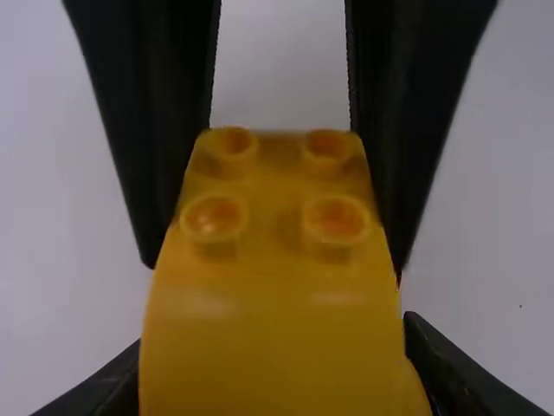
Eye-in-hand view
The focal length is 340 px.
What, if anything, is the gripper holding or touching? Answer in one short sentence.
It is holding a yellow toy block with round studs.
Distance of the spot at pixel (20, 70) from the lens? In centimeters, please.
20.1
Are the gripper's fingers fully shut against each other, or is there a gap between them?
Partly open, with a gap
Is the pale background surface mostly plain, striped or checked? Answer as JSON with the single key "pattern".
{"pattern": "plain"}
